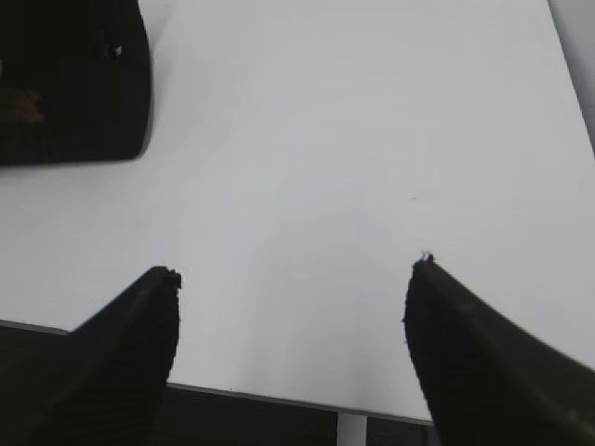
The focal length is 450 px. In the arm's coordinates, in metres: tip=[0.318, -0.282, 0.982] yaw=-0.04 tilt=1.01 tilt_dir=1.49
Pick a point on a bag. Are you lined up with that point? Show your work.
Bag: pixel (70, 78)
Where the gripper would land if it went straight down: (270, 422)
Offset right in the image ≈ -0.147 m
Offset up in the image ≈ 0.212 m
Image right, in the arm's axes = (cos(yaw), sin(yaw)) = (cos(-0.04), sin(-0.04)) = (0.999, -0.040)
Image up, in the arm's axes = (-sin(yaw), cos(yaw)) = (0.040, 0.999)
Move = offset right * image right + offset up * image up = -0.147 * (0.999, -0.040) + 0.212 * (0.040, 0.999) = (-0.138, 0.218) m
Goal = tip + move = (0.318, -0.282) + (-0.138, 0.218) = (0.180, -0.064) m
Length of the move = sqrt((-0.138)^2 + 0.218^2) = 0.258 m
Lined up (within 0.02 m)? 0.258 >= 0.02, so no
